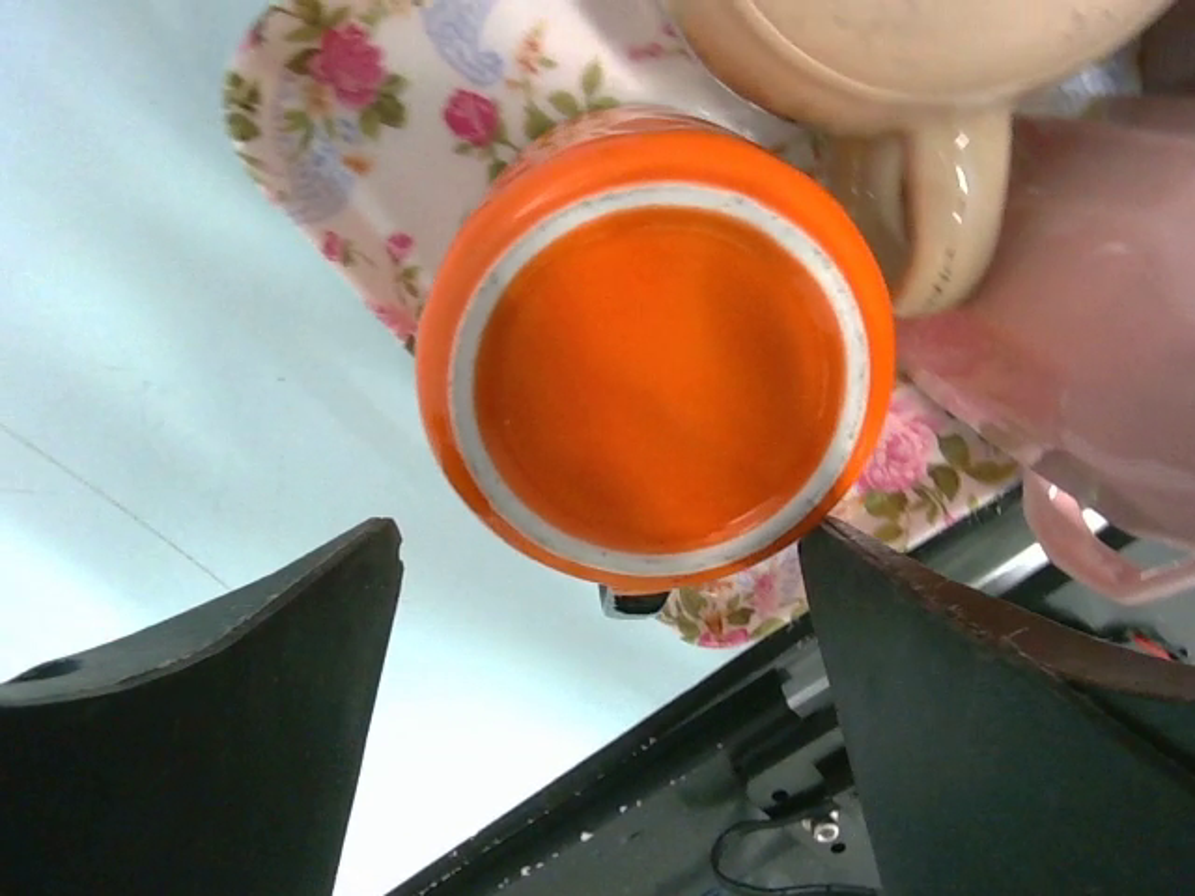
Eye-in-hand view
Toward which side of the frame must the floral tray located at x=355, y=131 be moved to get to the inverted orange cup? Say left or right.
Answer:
right
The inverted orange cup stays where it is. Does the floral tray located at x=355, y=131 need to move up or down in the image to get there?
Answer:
down
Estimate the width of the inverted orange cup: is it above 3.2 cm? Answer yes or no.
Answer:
Yes.
